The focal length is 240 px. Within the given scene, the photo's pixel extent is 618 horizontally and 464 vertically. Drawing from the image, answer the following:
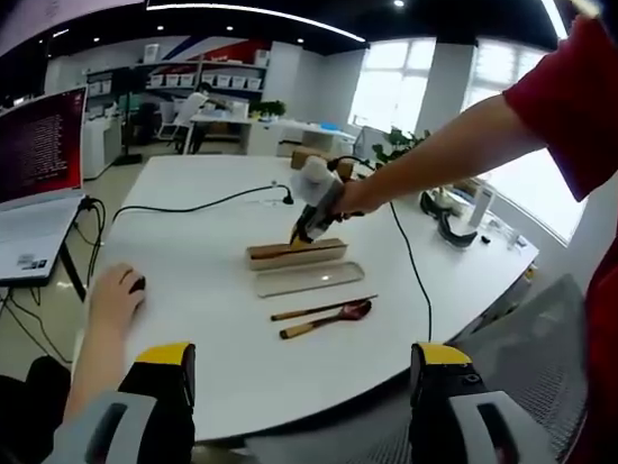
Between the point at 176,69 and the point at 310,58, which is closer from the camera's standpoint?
the point at 176,69

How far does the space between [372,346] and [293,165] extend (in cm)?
95.9

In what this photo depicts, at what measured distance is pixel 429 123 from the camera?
272.2 centimetres

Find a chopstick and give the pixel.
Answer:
[319,309]

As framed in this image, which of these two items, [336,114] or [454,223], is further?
[336,114]

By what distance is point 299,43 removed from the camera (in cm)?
456.2

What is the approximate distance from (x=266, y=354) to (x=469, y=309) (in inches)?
19.18

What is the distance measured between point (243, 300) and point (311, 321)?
123 mm

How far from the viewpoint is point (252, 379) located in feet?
0.880

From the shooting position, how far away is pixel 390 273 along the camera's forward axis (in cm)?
54.4

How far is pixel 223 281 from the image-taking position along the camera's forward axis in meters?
0.415

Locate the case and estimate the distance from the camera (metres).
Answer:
(296,253), 0.509 metres

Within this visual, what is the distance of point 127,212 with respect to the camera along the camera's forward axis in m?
0.528

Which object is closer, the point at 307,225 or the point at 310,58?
the point at 307,225

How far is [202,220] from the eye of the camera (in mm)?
575

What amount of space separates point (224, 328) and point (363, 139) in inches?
118.93

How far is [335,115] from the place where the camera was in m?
4.909

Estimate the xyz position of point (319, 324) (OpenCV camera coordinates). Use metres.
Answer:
(0.017, 0.152, 0.374)

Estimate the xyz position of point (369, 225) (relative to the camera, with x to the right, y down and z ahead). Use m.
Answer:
(0.193, -0.022, 0.750)

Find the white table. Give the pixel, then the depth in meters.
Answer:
[208, 302], 0.364 meters
